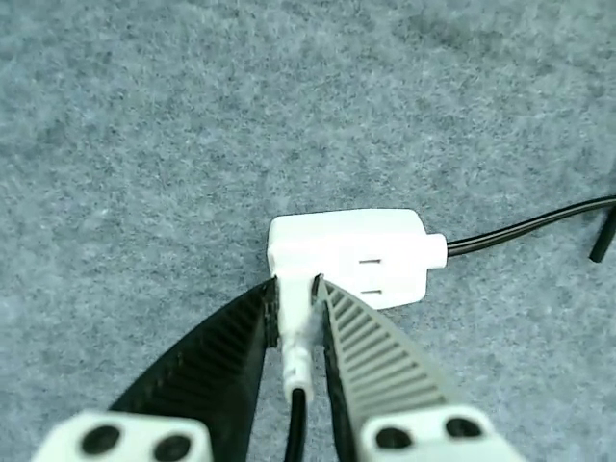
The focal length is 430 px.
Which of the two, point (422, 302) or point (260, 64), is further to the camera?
point (422, 302)

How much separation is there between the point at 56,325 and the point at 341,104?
0.429ft

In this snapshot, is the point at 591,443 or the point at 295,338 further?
the point at 591,443

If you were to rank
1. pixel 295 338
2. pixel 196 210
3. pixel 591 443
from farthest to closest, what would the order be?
pixel 591 443 > pixel 196 210 > pixel 295 338

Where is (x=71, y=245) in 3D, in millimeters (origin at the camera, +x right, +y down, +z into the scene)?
(-81, 5, 151)

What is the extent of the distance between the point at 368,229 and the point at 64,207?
101 millimetres

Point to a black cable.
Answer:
(530, 227)

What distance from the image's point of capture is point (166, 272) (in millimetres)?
155

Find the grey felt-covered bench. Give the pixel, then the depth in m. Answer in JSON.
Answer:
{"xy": [145, 115], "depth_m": 0.135}

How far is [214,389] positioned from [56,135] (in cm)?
9.9

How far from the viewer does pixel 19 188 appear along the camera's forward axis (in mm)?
143

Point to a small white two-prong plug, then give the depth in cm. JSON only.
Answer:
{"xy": [294, 332], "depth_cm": 12.6}

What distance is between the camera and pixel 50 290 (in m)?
0.16

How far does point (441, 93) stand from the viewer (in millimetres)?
133

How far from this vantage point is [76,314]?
16.1 centimetres

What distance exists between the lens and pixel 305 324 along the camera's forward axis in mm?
128

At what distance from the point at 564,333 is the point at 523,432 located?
0.163ft

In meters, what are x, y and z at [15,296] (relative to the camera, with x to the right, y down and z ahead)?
(-0.106, 0.024, 0.158)

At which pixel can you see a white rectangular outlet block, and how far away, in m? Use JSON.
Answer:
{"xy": [346, 251], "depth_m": 0.134}

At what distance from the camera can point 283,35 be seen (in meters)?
0.13

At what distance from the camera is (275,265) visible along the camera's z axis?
5.43 inches
